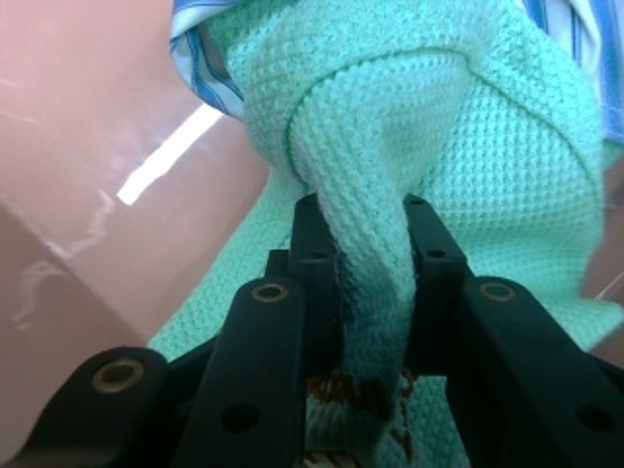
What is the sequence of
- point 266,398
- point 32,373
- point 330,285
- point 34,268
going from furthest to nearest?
point 34,268, point 32,373, point 330,285, point 266,398

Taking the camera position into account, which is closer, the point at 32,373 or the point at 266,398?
the point at 266,398

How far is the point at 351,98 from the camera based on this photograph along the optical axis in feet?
0.281

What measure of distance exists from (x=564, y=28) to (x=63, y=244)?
18.6 centimetres

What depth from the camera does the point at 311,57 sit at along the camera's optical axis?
8.7 centimetres

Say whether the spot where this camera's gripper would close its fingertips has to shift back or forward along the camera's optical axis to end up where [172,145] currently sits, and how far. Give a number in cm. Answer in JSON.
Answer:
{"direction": "forward", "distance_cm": 4.4}

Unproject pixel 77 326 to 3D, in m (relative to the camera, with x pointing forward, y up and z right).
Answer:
(0.153, -0.033, -0.083)

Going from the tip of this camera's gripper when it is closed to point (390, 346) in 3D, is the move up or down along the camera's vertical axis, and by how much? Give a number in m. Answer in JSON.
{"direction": "down", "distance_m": 0.020}

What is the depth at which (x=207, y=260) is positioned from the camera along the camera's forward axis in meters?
0.160

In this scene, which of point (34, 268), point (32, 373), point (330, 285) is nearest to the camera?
point (330, 285)

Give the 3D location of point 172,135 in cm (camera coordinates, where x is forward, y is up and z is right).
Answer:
(15.5, 3.6, -5.0)

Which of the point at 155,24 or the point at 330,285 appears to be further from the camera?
the point at 155,24

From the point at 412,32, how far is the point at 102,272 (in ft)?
0.452

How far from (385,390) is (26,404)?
0.108 m

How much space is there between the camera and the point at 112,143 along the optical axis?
0.157 metres

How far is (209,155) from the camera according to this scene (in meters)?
0.154

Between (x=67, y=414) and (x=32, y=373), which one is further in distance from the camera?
(x=32, y=373)

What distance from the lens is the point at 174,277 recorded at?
6.35 inches

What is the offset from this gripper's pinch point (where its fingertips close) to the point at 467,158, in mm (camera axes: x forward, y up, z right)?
(1, 22, 27)

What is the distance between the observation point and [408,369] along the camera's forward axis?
87 millimetres

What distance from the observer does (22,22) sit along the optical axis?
0.155 meters

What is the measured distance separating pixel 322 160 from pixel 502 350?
0.160 ft

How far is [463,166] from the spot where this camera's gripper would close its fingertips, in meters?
0.033

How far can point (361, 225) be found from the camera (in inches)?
3.31

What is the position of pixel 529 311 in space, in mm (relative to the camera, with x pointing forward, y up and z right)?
(68, -13, 36)
